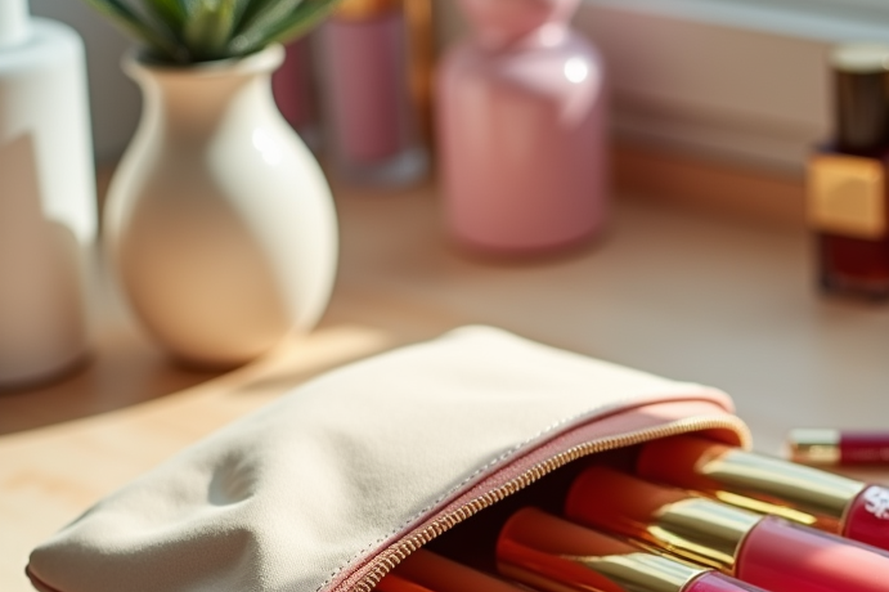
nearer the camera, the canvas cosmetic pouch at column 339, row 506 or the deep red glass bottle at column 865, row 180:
the canvas cosmetic pouch
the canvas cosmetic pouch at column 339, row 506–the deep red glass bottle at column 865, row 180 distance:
258 millimeters
